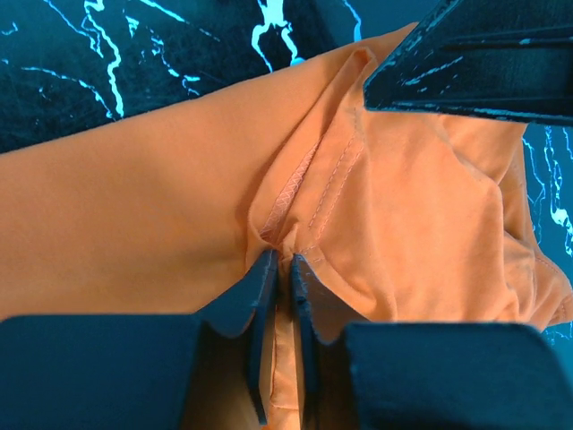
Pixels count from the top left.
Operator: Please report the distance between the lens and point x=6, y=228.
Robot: 10.6 centimetres
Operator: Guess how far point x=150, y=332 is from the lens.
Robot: 3.5 centimetres
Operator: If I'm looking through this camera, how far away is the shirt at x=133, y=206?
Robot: 12.3 centimetres
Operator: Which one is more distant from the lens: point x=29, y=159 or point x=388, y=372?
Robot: point x=29, y=159
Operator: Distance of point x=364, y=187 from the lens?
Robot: 15.9 centimetres
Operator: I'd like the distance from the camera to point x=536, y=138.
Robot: 27.1 centimetres
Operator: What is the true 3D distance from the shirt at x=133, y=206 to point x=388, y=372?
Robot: 11.0 centimetres
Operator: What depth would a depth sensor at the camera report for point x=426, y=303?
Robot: 18.9 centimetres
